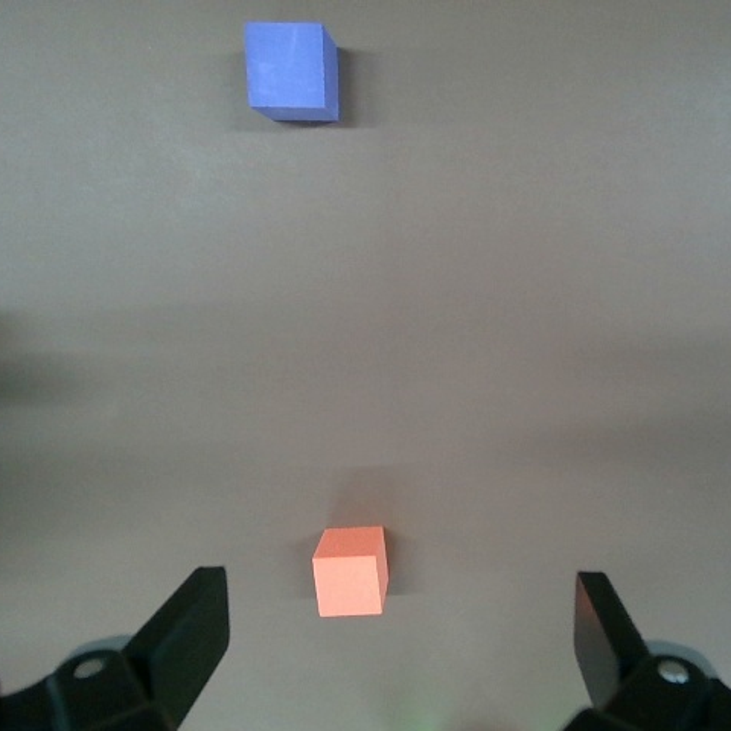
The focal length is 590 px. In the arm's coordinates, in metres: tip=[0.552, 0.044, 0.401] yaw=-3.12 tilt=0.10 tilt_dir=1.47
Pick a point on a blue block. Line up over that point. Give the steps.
Blue block: at (291, 57)
Going straight down, the gripper lands at: (434, 341)
Error right in the picture ≈ -0.106 m
Error up in the picture ≈ 0.232 m
Picture right, in the arm's axes = (cos(yaw), sin(yaw)) = (cos(-3.12), sin(-3.12)) = (-1.000, -0.022)
Picture up, in the arm's axes = (-sin(yaw), cos(yaw)) = (0.022, -1.000)
Move = error right × picture right + error up × picture up = -0.106 × (-1.000, -0.022) + 0.232 × (0.022, -1.000) = (0.111, -0.230) m
Goal = tip + move = (0.552, 0.044) + (0.111, -0.230) = (0.663, -0.186) m
Distance to move = √(0.111² + (-0.230)²) = 0.255 m
Lined up already (within 0.02 m)? 0.255 ≥ 0.02, so no
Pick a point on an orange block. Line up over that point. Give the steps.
Orange block: at (352, 555)
Going straight down, the gripper lands at: (434, 341)
Error right in the picture ≈ -0.079 m
Error up in the picture ≈ -0.195 m
Picture right, in the arm's axes = (cos(yaw), sin(yaw)) = (cos(-3.12), sin(-3.12)) = (-1.000, -0.022)
Picture up, in the arm's axes = (-sin(yaw), cos(yaw)) = (0.022, -1.000)
Move = error right × picture right + error up × picture up = -0.079 × (-1.000, -0.022) + (-0.195) × (0.022, -1.000) = (0.075, 0.197) m
Goal = tip + move = (0.552, 0.044) + (0.075, 0.197) = (0.627, 0.241) m
Distance to move = √(0.075² + 0.197²) = 0.211 m
Lined up already (within 0.02 m)? 0.211 ≥ 0.02, so no
